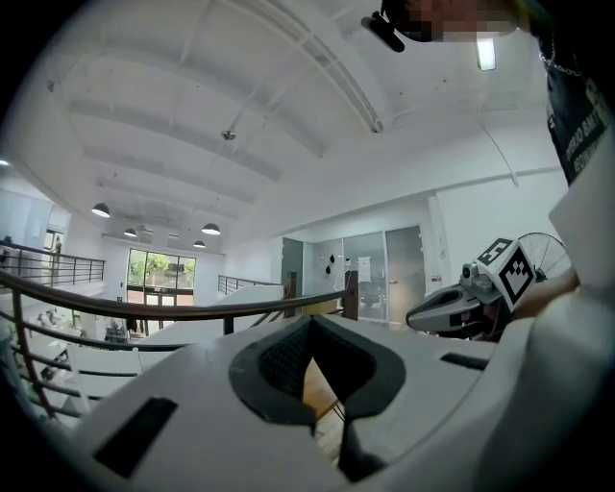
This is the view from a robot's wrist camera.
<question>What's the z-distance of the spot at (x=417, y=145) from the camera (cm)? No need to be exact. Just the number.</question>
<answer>156</answer>
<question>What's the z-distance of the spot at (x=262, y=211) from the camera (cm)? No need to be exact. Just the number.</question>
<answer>427</answer>
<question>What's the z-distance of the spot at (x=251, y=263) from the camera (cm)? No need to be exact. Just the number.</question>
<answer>478</answer>
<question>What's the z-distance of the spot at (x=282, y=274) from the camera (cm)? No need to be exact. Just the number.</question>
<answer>436</answer>
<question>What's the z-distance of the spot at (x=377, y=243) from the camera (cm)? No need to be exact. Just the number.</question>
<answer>395</answer>
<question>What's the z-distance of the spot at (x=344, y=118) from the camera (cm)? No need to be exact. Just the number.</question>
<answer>207</answer>
